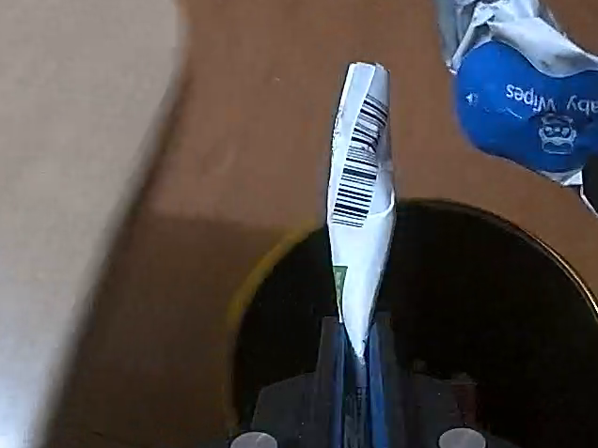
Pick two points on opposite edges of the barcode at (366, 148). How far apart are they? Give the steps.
Real size ≈ 3.1 cm
Opposite edges: (346, 224), (378, 103)
Size in the image = sqrt((378 - 346)^2 + (224 - 103)^2) = 125 px
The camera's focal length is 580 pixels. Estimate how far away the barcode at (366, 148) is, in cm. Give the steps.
Depth = focal length * real size / size in the image = 580 * 3.1 / 125 = 14.4 cm
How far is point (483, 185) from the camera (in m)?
0.714
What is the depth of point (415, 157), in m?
0.733
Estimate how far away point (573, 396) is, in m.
0.366
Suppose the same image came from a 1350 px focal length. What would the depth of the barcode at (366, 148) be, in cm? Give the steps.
Depth = focal length * real size / size in the image = 1350 * 3.1 / 125 = 33.5 cm
